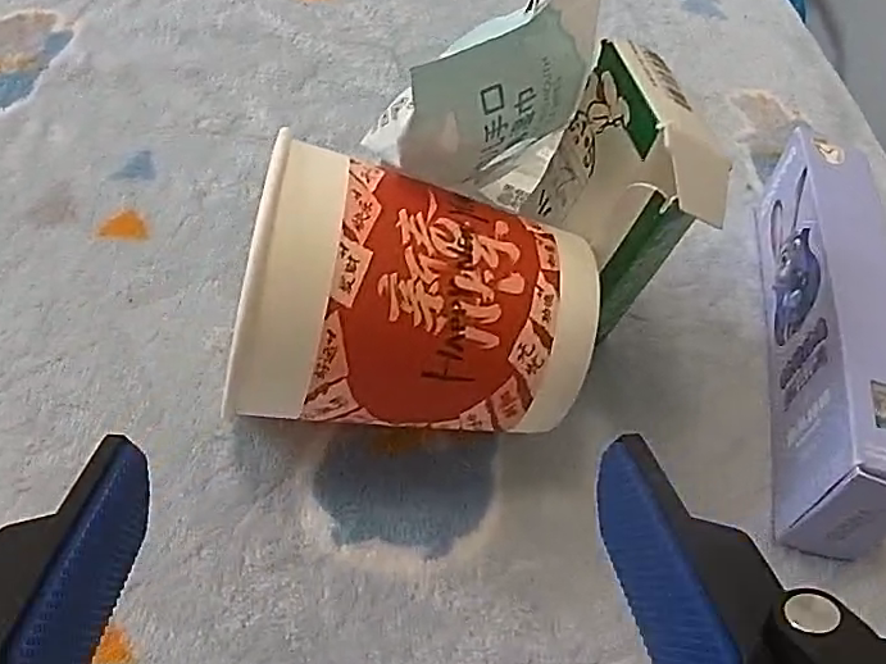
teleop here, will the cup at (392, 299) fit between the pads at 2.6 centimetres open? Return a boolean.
false
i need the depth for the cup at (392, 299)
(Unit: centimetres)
approximately 16.6 centimetres
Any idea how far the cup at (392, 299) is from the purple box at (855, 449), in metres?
approximately 0.121 metres
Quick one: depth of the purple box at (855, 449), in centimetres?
approximately 16.5 centimetres
